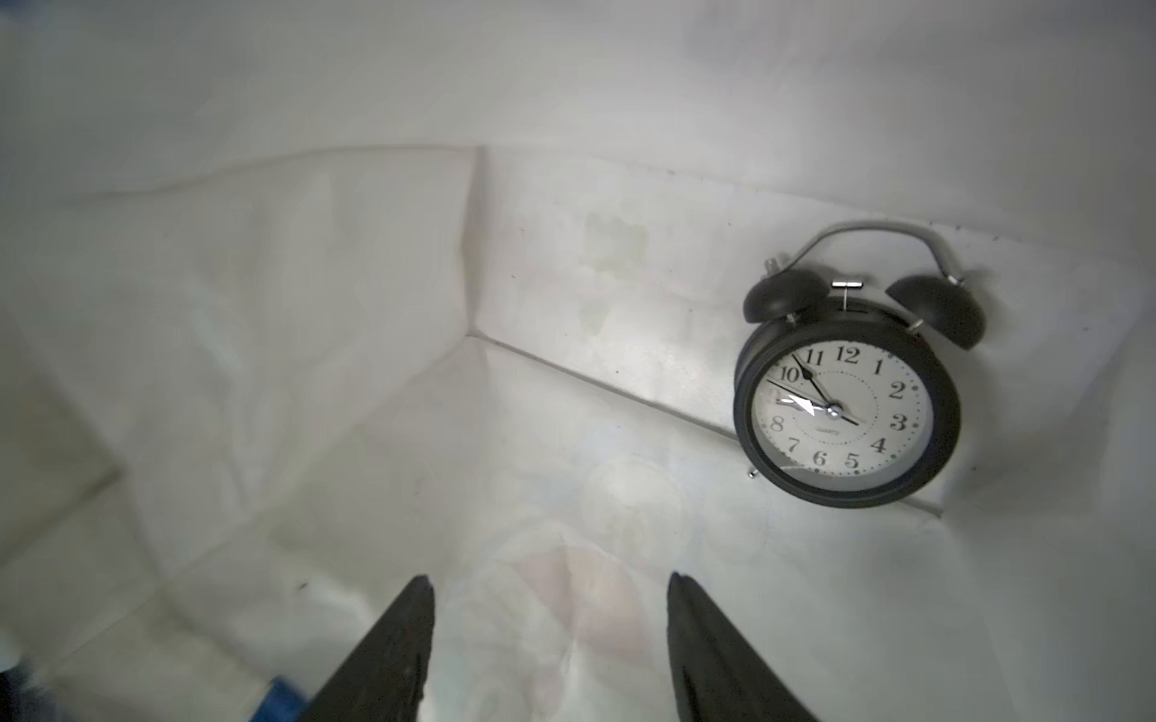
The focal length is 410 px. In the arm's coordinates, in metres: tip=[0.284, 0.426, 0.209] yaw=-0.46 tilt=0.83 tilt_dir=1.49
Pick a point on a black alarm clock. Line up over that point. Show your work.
Black alarm clock: pixel (845, 389)
Spot straight below the gripper: (659, 538)
Offset right in the picture ≈ 0.091 m
Offset up in the picture ≈ 0.065 m
Picture right, in the arm's axes = (cos(yaw), sin(yaw)) = (cos(-0.46), sin(-0.46)) = (0.896, -0.444)
Picture up, in the arm's axes = (-sin(yaw), cos(yaw)) = (0.444, 0.896)
Move = offset right × picture right + offset up × picture up = 0.091 × (0.896, -0.444) + 0.065 × (0.444, 0.896) = (0.110, 0.018) m
New position = tip + move = (0.284, 0.426) + (0.110, 0.018) = (0.394, 0.444) m
Distance to move = √(0.110² + 0.018²) = 0.111 m
Lined up before moving (within 0.02 m)? 0.111 ≥ 0.02, so no
